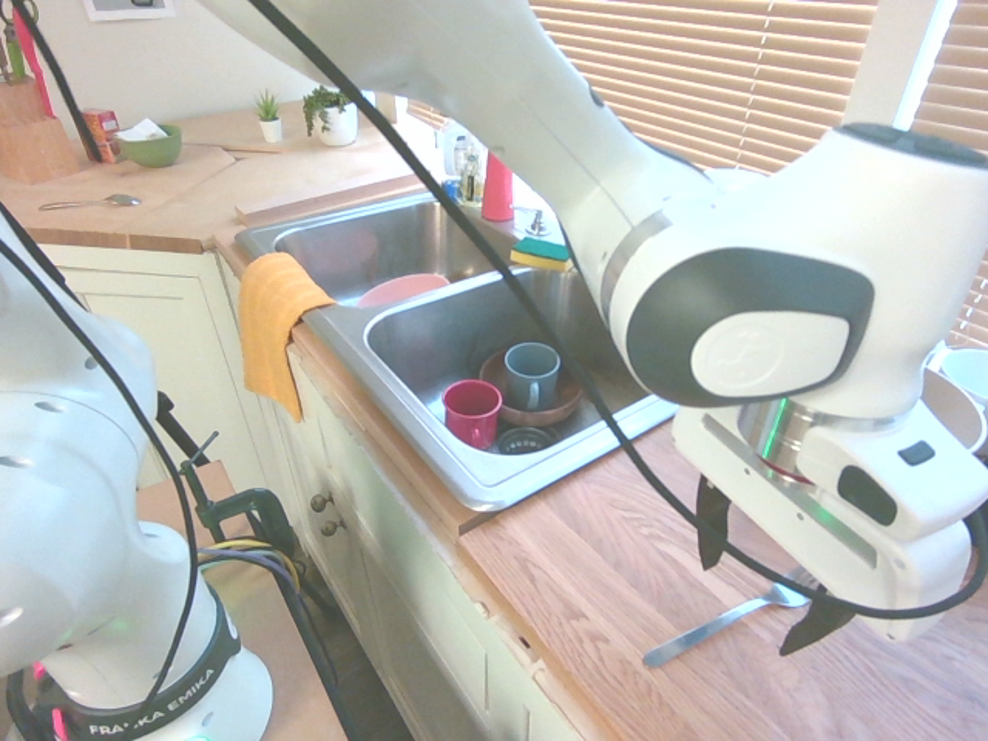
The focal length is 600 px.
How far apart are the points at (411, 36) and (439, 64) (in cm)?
4.0
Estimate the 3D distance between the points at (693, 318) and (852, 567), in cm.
20.0
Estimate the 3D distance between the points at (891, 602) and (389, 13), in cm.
36.9
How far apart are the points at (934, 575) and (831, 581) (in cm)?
6.7
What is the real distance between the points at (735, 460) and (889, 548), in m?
0.110
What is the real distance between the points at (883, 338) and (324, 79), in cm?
26.7
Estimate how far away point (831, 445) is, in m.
0.313
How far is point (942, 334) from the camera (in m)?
0.283
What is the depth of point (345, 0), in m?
0.182
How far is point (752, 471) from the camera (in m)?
0.399
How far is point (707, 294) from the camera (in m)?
0.251
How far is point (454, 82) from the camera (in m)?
0.277
